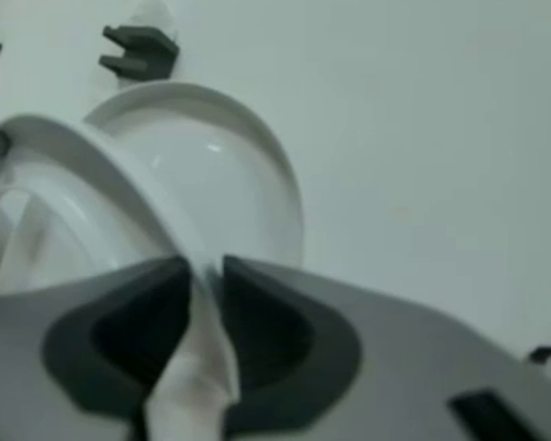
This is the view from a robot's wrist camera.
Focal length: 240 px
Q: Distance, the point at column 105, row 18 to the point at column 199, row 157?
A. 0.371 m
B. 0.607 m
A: B
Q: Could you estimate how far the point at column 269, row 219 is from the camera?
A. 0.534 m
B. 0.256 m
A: B
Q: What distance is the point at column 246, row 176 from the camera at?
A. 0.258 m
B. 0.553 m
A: A
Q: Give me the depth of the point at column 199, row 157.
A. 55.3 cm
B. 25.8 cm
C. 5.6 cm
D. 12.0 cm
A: B
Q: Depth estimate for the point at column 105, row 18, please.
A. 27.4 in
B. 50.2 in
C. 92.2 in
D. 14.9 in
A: D
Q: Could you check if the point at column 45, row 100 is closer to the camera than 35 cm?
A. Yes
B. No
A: B
